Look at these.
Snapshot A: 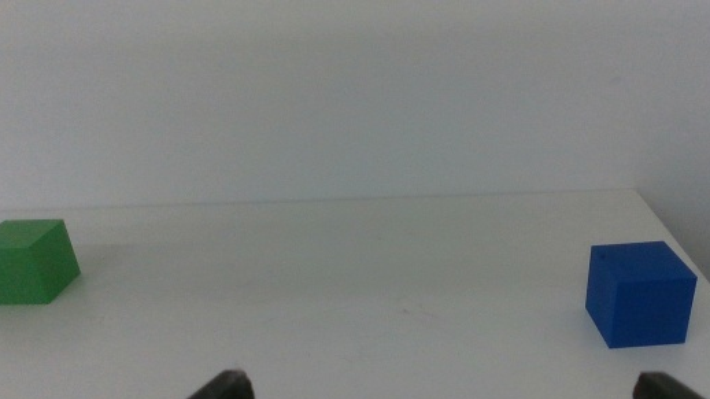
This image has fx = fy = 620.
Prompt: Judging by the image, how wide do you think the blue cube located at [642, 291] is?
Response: About 6.9 centimeters.

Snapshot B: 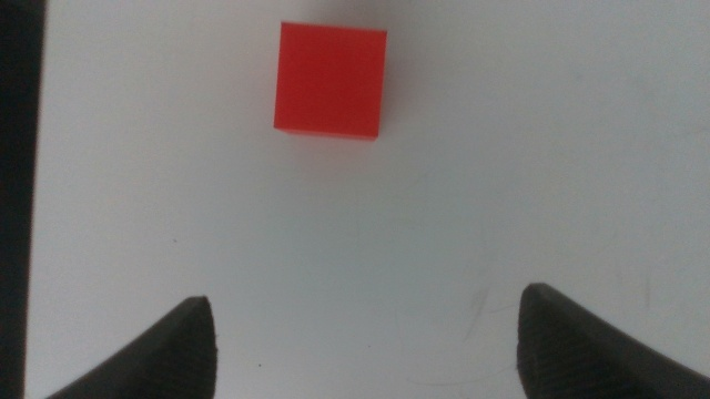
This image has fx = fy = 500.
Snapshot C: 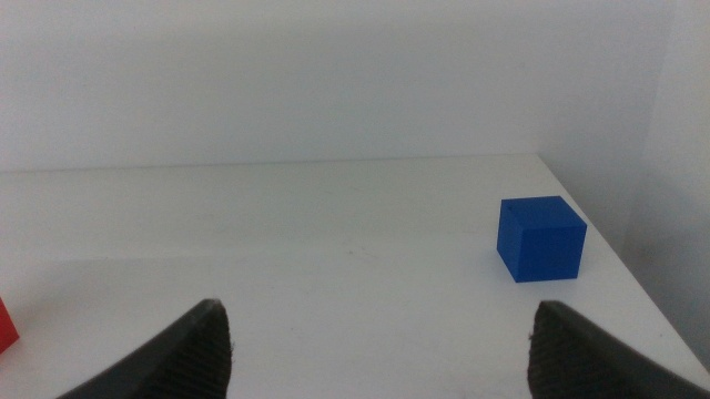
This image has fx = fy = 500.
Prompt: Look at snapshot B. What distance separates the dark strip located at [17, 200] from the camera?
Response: Roughly 28.4 centimeters.

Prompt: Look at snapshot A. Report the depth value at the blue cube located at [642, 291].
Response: 37.9 centimeters, roughly.

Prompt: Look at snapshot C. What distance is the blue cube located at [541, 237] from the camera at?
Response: The blue cube located at [541, 237] sits about 37.8 centimeters away.

